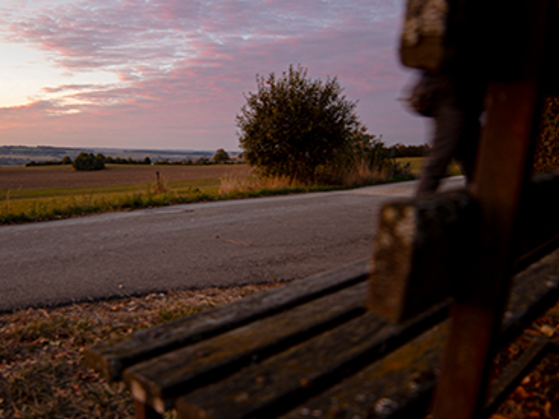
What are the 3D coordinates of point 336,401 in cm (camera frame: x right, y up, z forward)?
(13, -51, 129)

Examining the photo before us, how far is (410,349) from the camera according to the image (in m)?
1.70

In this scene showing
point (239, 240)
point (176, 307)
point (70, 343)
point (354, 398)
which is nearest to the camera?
point (354, 398)

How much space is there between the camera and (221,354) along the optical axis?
1402 mm

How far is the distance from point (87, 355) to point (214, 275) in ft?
11.6

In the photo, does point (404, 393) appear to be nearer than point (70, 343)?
Yes

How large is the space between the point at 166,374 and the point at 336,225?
673cm

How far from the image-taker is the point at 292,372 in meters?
1.36

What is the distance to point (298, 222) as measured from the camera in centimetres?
809

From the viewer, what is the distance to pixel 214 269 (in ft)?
16.6

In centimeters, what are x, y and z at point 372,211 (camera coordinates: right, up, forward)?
(171, -2, 945)

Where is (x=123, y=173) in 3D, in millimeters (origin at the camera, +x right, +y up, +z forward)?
(-12696, 2848, 33965)

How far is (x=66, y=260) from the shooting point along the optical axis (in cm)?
515

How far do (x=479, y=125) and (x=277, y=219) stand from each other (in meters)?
6.87

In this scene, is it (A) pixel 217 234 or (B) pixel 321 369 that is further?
(A) pixel 217 234

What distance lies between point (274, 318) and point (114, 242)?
5038 mm

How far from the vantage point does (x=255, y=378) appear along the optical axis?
132cm

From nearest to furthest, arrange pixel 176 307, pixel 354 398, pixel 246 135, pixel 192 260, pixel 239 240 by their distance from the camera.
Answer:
pixel 354 398, pixel 176 307, pixel 192 260, pixel 239 240, pixel 246 135

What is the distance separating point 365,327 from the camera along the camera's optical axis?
1695 millimetres

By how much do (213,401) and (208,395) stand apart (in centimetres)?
4

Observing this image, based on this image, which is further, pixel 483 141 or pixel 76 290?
pixel 76 290

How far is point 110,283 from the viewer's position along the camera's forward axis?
4.39 metres

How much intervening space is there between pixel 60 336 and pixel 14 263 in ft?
7.59
